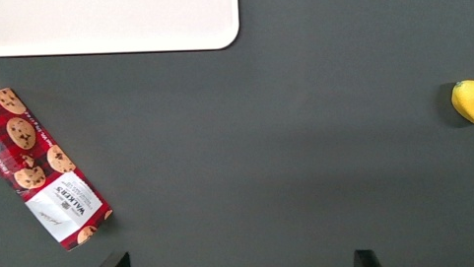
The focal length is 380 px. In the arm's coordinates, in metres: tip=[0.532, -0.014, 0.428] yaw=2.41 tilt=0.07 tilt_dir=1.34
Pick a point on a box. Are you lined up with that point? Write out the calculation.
Box: at (29, 166)
Where the gripper would land: (248, 105)
Gap right in the image ≈ -0.289 m
Gap up in the image ≈ -0.069 m
Image right, in the arm's axes = (cos(yaw), sin(yaw)) = (cos(2.41), sin(2.41)) = (-0.744, 0.668)
Image up, in the arm's axes = (-sin(yaw), cos(yaw)) = (-0.668, -0.744)
Move = gap right × image right + gap up × image up = -0.289 × (-0.744, 0.668) + (-0.069) × (-0.668, -0.744) = (0.261, -0.142) m
Target = tip + move = (0.532, -0.014) + (0.261, -0.142) = (0.793, -0.156) m
Length of the move = √(0.261² + (-0.142)²) = 0.297 m
Lined up (within 0.02 m)? 0.297 ≥ 0.02, so no
